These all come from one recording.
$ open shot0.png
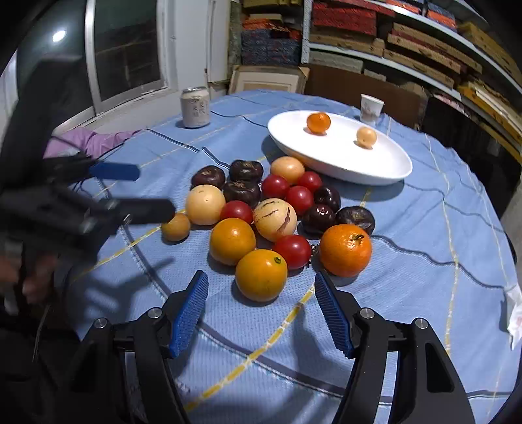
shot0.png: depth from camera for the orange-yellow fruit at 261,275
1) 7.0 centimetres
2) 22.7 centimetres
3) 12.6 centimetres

3

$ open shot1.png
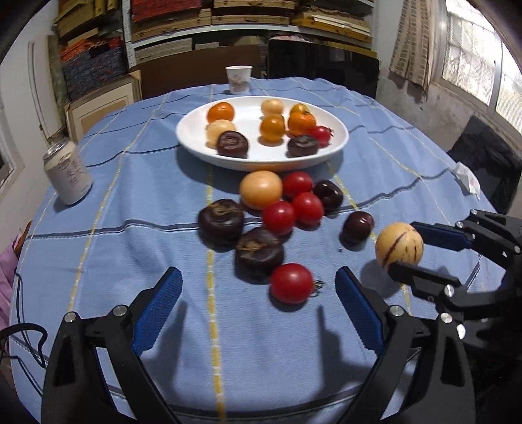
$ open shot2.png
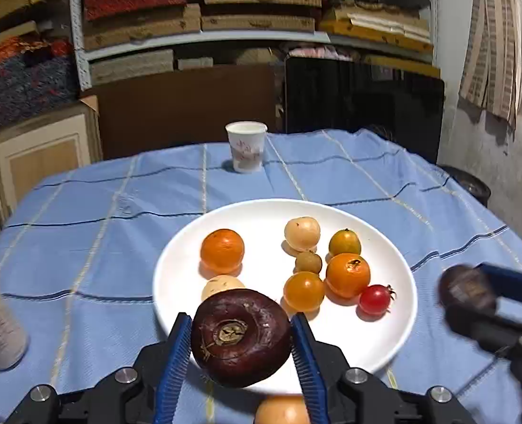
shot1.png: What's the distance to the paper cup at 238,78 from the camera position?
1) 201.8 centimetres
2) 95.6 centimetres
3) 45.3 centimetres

3

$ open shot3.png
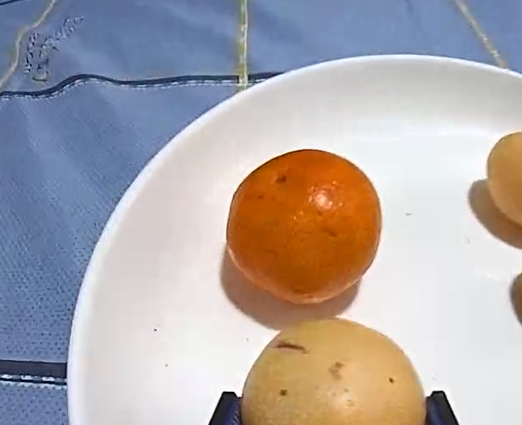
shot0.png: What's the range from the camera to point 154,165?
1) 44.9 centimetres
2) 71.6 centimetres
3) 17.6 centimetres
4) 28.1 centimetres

4

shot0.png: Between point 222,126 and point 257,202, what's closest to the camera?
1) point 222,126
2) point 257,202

2

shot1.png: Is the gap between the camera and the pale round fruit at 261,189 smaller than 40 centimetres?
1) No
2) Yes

2

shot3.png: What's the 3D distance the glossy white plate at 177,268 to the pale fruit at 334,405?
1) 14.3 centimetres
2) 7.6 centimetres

2

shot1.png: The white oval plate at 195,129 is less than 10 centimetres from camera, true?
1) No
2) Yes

1

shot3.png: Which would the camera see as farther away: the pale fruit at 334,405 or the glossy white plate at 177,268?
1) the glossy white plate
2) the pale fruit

1

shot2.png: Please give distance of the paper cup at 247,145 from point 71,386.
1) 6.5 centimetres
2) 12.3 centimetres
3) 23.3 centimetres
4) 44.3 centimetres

4

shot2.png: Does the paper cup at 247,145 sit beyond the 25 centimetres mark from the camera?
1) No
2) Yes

2

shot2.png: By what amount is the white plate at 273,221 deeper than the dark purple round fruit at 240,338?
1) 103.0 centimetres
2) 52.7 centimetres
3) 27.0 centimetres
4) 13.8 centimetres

3

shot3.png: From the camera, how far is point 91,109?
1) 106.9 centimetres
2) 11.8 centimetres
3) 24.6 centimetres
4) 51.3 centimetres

3

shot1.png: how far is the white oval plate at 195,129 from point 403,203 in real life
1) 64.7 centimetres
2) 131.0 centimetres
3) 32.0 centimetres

3

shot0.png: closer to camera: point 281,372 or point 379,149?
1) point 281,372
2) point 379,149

1

